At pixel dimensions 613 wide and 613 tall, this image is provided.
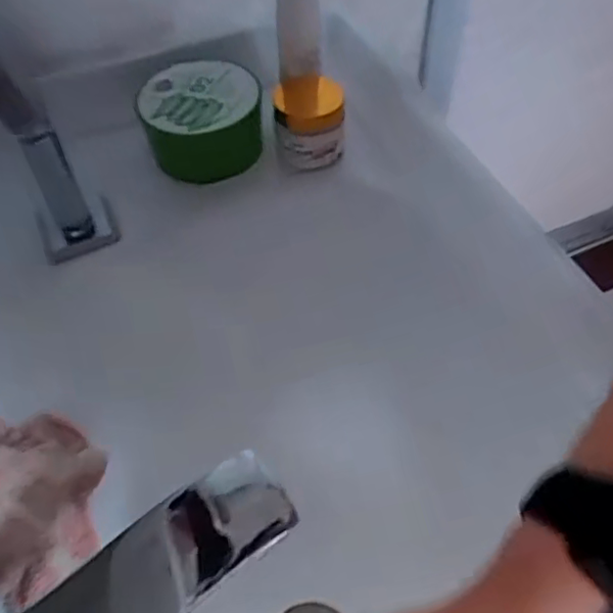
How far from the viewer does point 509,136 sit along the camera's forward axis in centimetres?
114.3

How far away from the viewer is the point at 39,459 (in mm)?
334

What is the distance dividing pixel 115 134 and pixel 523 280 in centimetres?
57.7

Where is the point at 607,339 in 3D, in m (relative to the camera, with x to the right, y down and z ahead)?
(0.462, 0.051, 0.956)

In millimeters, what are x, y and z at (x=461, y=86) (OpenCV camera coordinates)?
(245, -349, 986)

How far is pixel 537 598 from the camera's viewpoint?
24.3 centimetres

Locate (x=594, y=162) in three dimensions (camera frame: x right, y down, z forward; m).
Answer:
(0.595, -0.297, 1.287)

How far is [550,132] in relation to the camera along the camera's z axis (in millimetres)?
1188

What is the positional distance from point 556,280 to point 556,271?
1.4 cm

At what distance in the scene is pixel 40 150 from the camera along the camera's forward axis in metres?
0.445

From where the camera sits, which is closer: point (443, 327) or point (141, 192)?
point (141, 192)

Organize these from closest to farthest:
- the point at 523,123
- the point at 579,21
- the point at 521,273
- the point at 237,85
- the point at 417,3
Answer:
the point at 237,85 < the point at 417,3 < the point at 521,273 < the point at 579,21 < the point at 523,123

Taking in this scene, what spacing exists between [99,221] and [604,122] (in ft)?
3.539

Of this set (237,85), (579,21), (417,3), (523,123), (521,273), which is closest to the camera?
(237,85)

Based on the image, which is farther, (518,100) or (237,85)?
(518,100)

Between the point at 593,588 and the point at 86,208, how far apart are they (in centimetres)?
43.3

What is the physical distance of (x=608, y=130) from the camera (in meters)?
1.244

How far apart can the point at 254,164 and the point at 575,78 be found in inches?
32.90

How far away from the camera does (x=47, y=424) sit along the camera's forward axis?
38.7 centimetres

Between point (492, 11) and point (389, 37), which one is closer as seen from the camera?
point (389, 37)

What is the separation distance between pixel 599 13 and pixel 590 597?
107.2 cm

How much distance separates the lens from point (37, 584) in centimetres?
32.0

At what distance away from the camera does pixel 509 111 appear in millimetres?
1099
